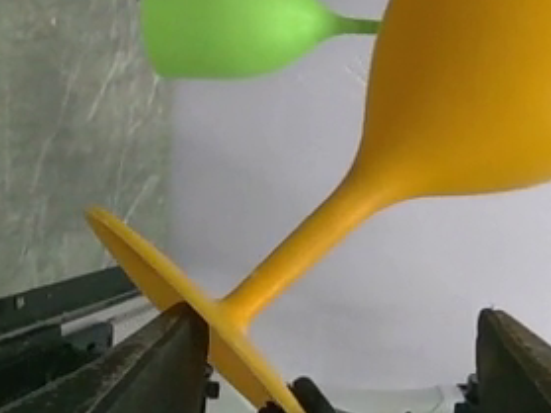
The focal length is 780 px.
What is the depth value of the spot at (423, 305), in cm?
85.9 cm
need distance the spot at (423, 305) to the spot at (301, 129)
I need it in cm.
24.2 cm
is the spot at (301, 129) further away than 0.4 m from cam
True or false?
true
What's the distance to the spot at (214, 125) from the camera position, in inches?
35.7 in
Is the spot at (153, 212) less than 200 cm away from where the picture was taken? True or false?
true
